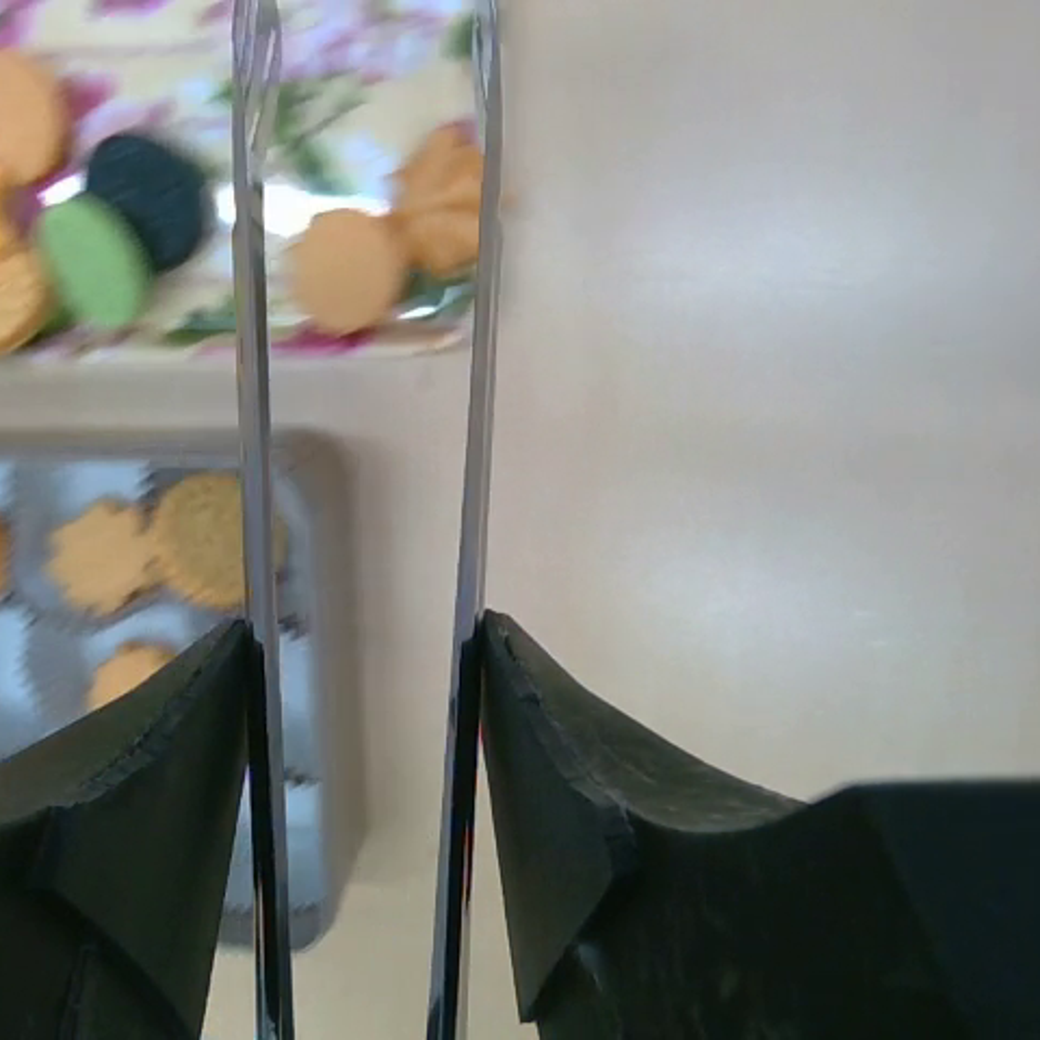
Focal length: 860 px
### If the camera had to face away from the round orange cookie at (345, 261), which way would it rotate, right or left?
right

### If the robot was trying to centre the round orange cookie, did its aim overshoot to the right?
yes

